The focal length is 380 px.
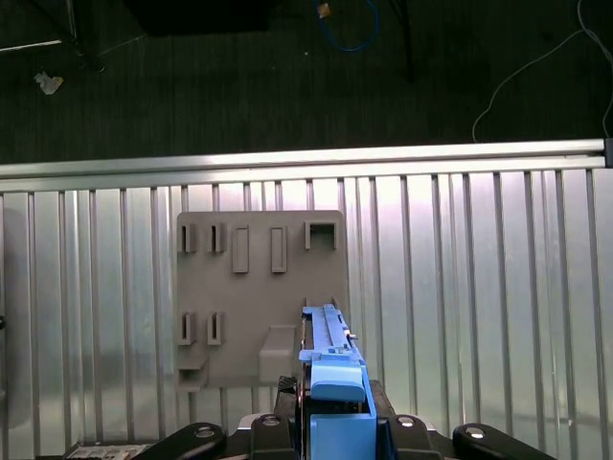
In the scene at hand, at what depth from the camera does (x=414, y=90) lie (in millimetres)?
1317

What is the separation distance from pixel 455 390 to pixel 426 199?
0.801 feet

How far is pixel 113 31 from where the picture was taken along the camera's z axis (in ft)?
4.287

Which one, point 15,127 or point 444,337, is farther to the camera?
point 15,127

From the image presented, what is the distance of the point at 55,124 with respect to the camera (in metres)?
1.303

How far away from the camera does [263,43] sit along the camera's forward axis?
1.311 metres

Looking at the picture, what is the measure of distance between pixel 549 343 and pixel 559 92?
1.213 metres

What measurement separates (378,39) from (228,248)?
1.158m

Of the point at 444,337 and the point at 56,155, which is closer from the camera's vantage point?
the point at 444,337

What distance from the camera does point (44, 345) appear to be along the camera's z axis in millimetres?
475

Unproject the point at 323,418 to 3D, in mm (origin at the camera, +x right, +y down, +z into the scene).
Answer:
(5, 55, 114)

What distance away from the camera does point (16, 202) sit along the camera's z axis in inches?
18.84

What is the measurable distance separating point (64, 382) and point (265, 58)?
1.167m

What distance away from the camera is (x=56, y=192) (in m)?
0.479

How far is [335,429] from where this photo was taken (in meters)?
0.113

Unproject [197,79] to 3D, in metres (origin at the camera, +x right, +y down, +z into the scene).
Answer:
(-0.378, -0.540, 1.306)

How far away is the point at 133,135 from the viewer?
130.2cm

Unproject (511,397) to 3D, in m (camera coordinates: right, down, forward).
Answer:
(0.261, 0.206, 0.476)

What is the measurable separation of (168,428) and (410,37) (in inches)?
52.13

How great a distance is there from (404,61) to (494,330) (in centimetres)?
111.6

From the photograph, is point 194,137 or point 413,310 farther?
point 194,137
